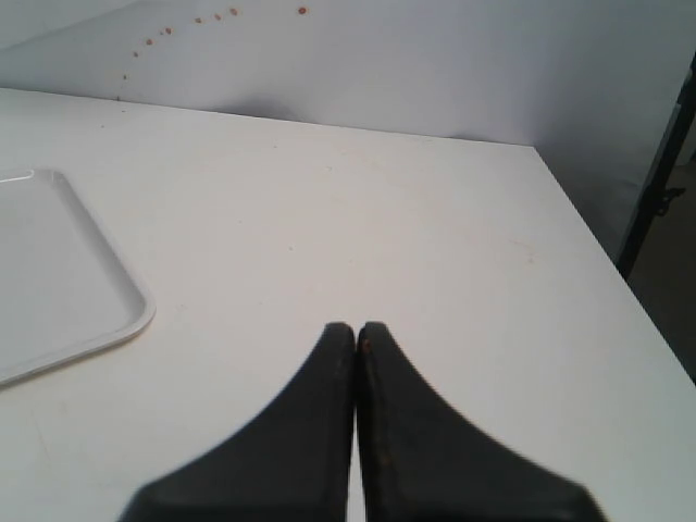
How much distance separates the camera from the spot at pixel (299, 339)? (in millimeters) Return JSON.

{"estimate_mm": 372}

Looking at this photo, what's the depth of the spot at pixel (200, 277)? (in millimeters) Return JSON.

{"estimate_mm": 416}

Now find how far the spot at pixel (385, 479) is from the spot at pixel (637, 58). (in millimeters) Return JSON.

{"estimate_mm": 732}

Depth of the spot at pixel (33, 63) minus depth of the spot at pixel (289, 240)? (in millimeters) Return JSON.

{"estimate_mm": 202}

